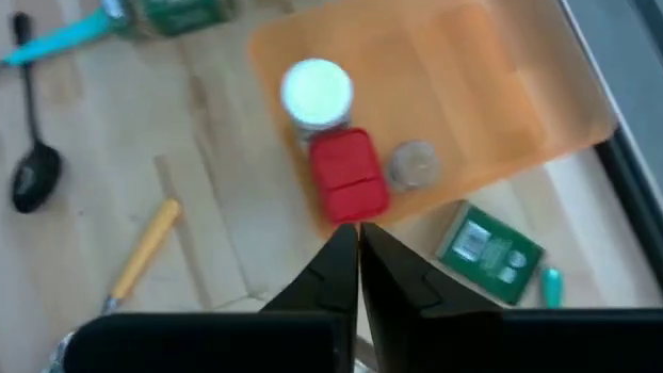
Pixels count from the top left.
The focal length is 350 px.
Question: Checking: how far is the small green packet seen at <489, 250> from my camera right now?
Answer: around 29.6 cm

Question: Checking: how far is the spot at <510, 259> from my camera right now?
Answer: around 29.6 cm

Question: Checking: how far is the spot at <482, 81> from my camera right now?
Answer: around 34.5 cm

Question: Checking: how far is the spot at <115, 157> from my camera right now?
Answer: around 32.6 cm

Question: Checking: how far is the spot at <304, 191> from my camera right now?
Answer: around 32.8 cm

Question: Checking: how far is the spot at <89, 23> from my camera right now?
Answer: around 33.1 cm

